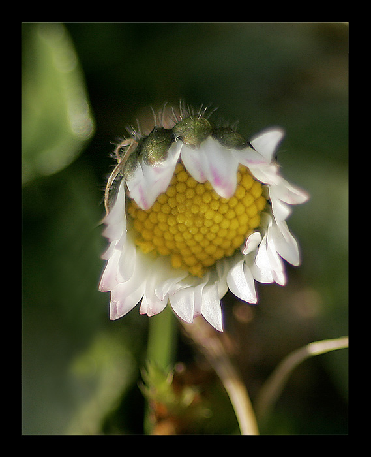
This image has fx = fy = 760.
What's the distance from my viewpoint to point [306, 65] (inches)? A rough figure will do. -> The camera is 2 in from point [306, 65].
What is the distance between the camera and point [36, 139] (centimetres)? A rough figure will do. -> 5 cm from the camera.
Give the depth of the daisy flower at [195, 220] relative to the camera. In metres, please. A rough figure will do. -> Somewhere near 0.04 m.
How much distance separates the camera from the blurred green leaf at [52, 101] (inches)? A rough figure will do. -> Depth: 2 in.
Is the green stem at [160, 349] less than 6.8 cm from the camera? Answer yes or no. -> Yes
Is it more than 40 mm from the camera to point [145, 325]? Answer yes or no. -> Yes
